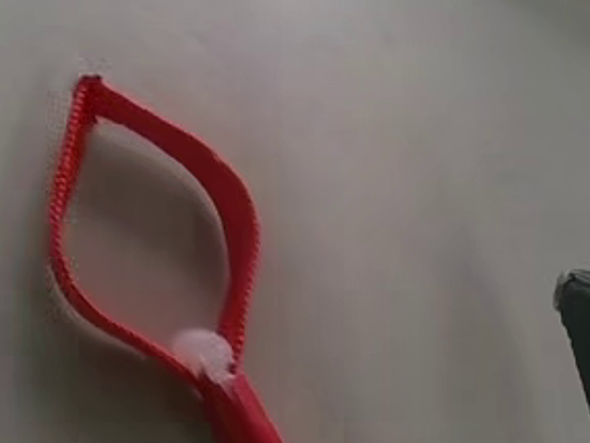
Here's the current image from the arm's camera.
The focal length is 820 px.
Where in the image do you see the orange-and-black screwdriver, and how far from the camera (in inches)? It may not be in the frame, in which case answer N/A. N/A
Find the red keychain and give the pixel. It may not be in the frame, in which case answer N/A. [172, 288]
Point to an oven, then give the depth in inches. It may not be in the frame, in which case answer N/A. N/A
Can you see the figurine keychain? No.
